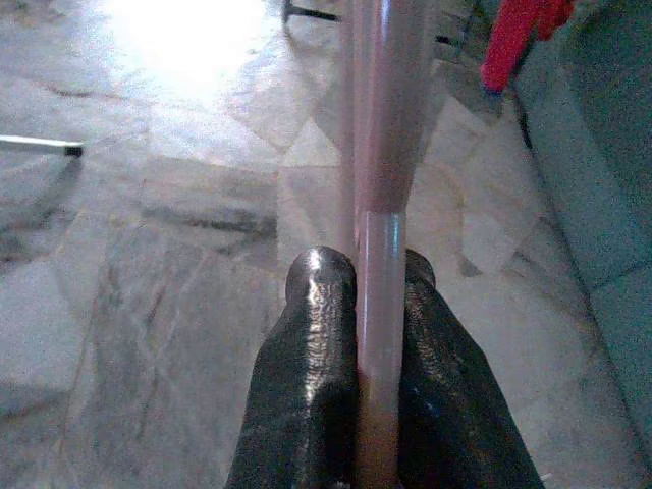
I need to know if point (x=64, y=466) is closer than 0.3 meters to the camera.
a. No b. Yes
a.

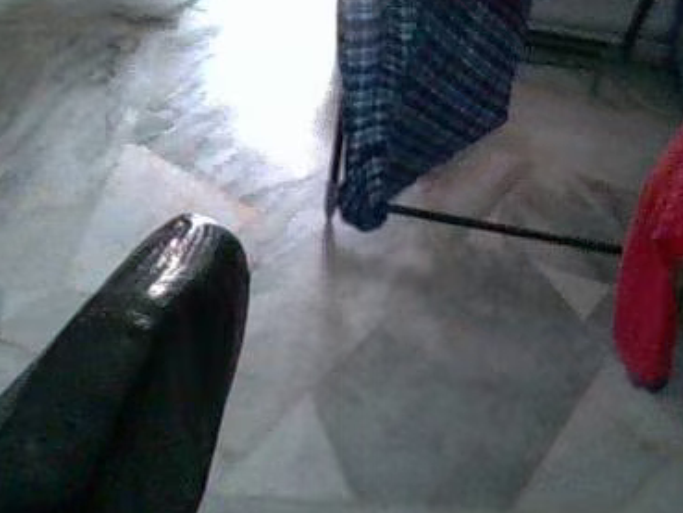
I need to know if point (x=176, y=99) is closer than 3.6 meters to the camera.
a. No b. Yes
b.

